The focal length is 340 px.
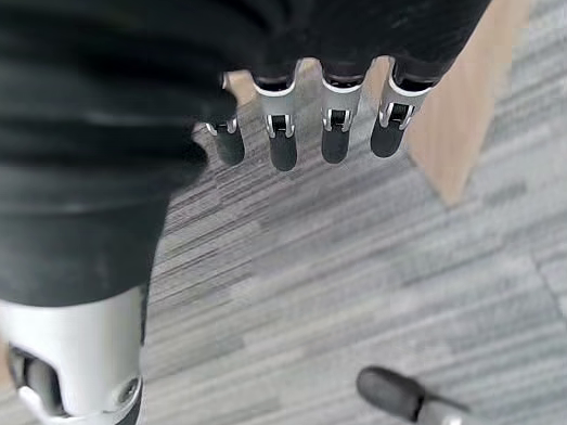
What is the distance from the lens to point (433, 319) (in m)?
0.550

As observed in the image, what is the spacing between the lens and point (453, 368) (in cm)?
52.6

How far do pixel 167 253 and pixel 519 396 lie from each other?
675 mm

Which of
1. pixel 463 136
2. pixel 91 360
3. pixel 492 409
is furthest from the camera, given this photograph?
pixel 492 409

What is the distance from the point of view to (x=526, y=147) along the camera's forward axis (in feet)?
1.851

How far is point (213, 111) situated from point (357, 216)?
57.3cm

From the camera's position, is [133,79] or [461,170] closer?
[133,79]

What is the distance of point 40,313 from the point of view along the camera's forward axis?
6.4 centimetres

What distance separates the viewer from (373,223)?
2.005 ft

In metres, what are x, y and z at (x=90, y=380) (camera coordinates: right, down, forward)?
(-0.045, 0.039, 0.076)

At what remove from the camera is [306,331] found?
0.608 m

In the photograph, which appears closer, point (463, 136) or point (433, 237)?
point (463, 136)

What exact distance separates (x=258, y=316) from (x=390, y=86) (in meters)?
0.576

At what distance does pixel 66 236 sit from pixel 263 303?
609 millimetres

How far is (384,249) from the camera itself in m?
0.596

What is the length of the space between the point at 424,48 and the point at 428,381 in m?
0.578

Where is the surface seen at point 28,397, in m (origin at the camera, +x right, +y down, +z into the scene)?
(-0.072, 0.052, 0.090)

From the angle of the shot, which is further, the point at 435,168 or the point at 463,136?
the point at 435,168

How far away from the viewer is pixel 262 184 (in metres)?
0.699

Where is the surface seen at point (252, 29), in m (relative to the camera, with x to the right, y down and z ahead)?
(-0.006, -0.033, 0.064)

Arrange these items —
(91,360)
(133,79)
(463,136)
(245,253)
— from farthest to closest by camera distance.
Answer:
(245,253)
(463,136)
(91,360)
(133,79)

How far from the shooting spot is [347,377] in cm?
57.0

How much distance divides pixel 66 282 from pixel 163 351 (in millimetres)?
720
